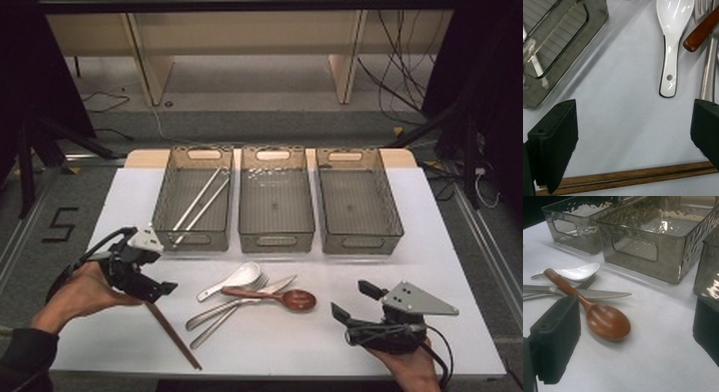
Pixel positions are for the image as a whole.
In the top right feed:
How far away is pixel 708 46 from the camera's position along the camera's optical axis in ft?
0.633

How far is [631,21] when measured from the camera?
0.218m

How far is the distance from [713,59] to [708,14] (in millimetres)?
59

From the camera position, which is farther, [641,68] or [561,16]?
[641,68]

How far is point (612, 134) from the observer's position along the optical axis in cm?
18.6

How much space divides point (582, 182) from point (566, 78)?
0.113m

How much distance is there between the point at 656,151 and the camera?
7.06 inches

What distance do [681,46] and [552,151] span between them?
0.187 m

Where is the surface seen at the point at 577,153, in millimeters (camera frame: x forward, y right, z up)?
(184, -45, -58)

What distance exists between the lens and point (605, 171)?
0.178 m

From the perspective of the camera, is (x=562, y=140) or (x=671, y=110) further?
(x=671, y=110)

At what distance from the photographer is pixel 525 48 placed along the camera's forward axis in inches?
5.37

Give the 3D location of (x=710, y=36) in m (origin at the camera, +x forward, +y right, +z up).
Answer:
(0.193, 0.098, 0.067)

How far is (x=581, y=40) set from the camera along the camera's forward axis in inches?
7.66

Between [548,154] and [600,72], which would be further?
[600,72]

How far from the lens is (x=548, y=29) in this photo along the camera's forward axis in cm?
14.6

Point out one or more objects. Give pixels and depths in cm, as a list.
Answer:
- wooden chopsticks (631, 179): 17.4 cm

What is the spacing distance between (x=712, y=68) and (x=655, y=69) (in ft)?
0.195
